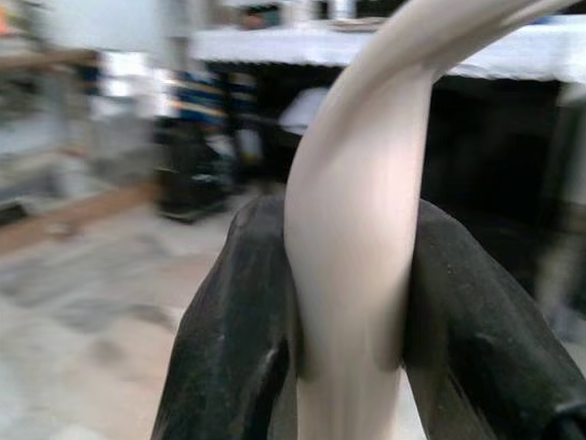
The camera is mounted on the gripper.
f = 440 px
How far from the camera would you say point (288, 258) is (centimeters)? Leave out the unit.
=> 7.1
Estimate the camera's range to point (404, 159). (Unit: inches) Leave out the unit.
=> 2.5
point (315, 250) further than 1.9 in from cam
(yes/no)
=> Yes.
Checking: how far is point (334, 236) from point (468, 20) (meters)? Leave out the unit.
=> 0.062
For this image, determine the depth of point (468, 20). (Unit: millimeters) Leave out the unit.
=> 93
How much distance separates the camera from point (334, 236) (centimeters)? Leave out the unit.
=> 6.5
